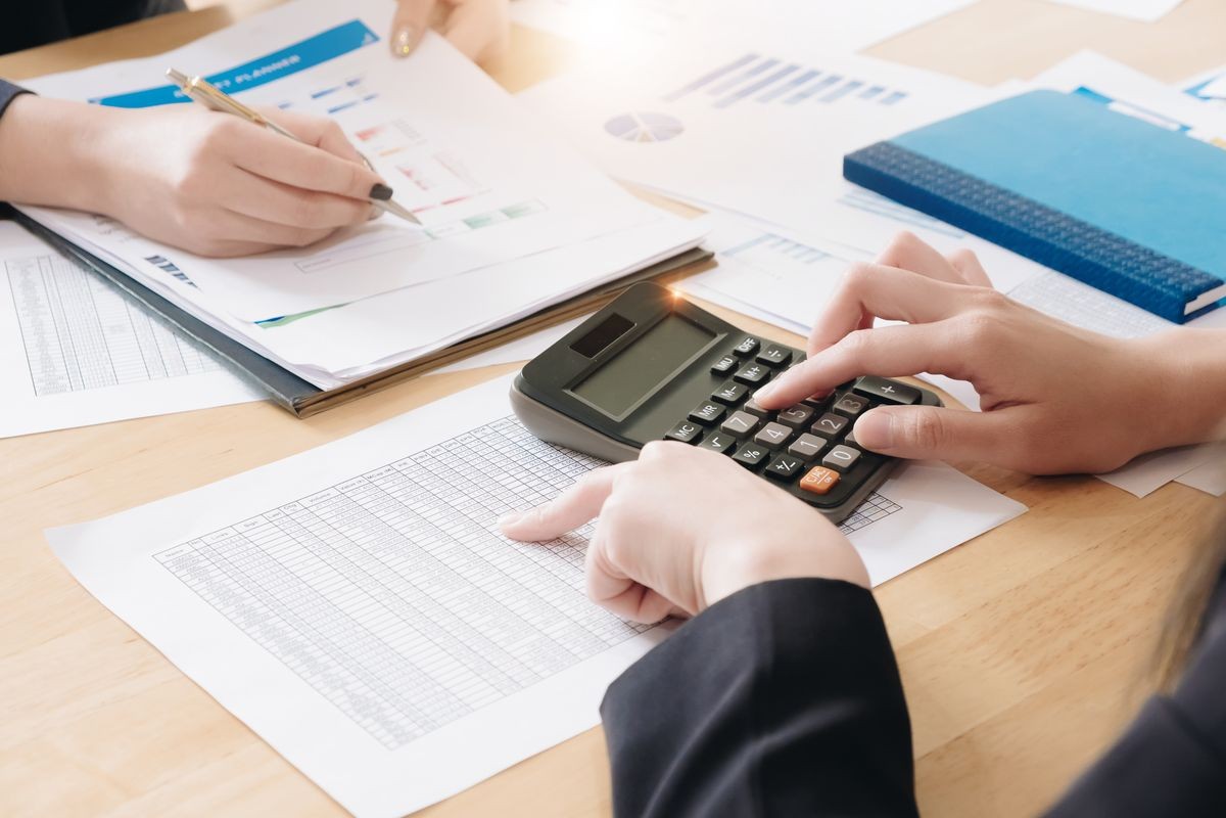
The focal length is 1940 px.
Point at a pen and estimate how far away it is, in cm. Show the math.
Position in the image: (256, 118)
Endpoints: (168, 69), (421, 221)
Apparent span = sqrt((421 - 168)**2 + (221 - 69)**2) = 295 px
Real span ~ 11.6 cm
Distance from the camera = focal length * real span / apparent span = 1940 * 11.6 / 295 = 76.3 cm
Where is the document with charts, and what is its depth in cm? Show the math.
Position in the image: (765, 135)
Endpoints: (519, 94), (1041, 268)
Apparent span = sqrt((1041 - 519)**2 + (268 - 94)**2) = 550 px
Real span ~ 24.9 cm
Distance from the camera = focal length * real span / apparent span = 1940 * 24.9 / 550 = 87.8 cm
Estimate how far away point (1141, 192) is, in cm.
77.4
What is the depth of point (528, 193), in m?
0.795
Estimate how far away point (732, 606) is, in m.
0.540
